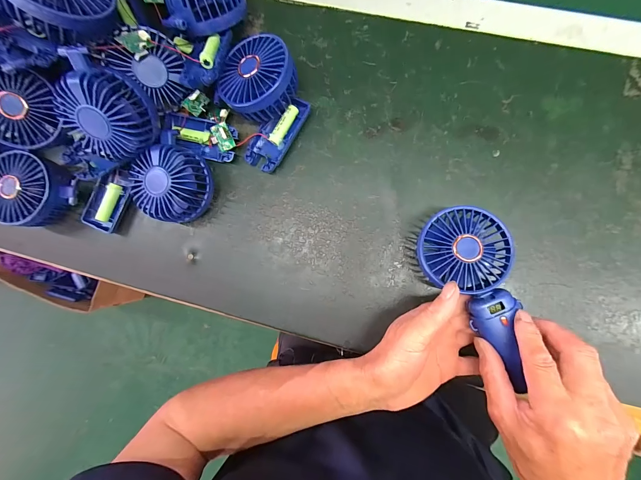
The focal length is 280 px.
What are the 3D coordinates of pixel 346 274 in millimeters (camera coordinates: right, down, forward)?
(31, 40, 333)

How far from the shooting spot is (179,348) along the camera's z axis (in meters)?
1.05

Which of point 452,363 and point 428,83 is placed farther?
point 428,83

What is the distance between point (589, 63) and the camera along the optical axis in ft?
1.04

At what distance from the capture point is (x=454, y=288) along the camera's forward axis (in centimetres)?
25.1

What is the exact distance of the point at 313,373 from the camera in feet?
0.97

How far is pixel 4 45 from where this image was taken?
25.5cm

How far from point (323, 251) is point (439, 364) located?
170 mm

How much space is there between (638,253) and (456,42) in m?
0.31

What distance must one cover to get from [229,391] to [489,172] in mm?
376

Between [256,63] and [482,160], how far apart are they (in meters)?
0.27

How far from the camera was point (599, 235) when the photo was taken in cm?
30.9

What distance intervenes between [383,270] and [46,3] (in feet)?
1.31

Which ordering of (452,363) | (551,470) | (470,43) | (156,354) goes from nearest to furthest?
(551,470)
(452,363)
(470,43)
(156,354)

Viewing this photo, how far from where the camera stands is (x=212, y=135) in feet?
1.11

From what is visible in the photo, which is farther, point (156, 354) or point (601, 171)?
point (156, 354)

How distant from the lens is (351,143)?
0.34m

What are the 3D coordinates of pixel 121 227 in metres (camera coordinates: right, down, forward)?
(-0.253, -0.016, 0.361)

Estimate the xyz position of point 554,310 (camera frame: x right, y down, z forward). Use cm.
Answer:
(25.3, 7.6, 30.8)

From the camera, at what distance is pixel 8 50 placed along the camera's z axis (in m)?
0.26

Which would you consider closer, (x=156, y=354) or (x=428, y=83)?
(x=428, y=83)

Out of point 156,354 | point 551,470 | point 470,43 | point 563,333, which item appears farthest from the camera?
point 156,354

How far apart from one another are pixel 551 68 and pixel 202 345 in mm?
1192
